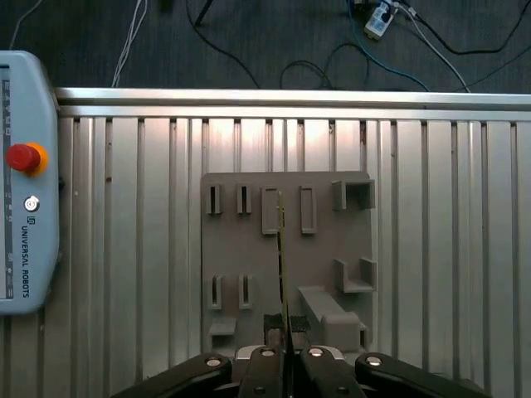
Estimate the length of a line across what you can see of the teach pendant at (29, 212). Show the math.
Actual size ≈ 29.0 cm
Edge pixels: (29, 53), (29, 313)
Size in the image = 313 − 53 = 260 px
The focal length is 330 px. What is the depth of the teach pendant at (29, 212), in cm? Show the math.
Distance from the camera = focal length × actual size / size in the image = 330 × 29.0 / 260 = 36.8 cm
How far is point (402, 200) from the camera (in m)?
0.416
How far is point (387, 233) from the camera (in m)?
0.414
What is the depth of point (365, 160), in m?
0.420
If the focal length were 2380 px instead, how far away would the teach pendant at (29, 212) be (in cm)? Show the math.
Distance from the camera = focal length × actual size / size in the image = 2380 × 29.0 / 260 = 265.5 cm
